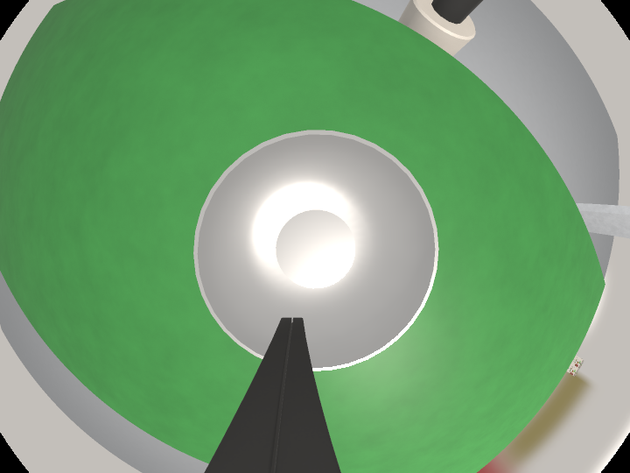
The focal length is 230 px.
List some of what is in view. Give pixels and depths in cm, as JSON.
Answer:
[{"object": "bowl", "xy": [317, 246], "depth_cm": 18.7}]

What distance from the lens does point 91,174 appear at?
0.168 m

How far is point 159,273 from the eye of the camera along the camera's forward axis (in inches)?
7.33

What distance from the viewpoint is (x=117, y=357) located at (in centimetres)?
19.5

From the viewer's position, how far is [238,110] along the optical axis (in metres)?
0.173

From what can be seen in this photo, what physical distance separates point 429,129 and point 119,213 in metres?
0.319

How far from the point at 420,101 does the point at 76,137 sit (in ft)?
1.326

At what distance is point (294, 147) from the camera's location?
144 mm

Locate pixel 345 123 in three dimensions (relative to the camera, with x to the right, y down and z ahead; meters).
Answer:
(0.026, -0.097, 0.180)

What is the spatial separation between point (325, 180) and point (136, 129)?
0.662ft

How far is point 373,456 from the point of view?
0.776 ft

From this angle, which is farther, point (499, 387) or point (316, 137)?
point (499, 387)

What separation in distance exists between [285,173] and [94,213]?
225 millimetres

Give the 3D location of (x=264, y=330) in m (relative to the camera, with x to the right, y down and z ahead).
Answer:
(-0.039, 0.073, 0.167)

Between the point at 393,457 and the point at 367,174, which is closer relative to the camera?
the point at 367,174

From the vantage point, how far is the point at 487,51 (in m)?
1.021

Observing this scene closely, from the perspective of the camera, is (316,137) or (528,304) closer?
(316,137)

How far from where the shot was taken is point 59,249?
0.173m
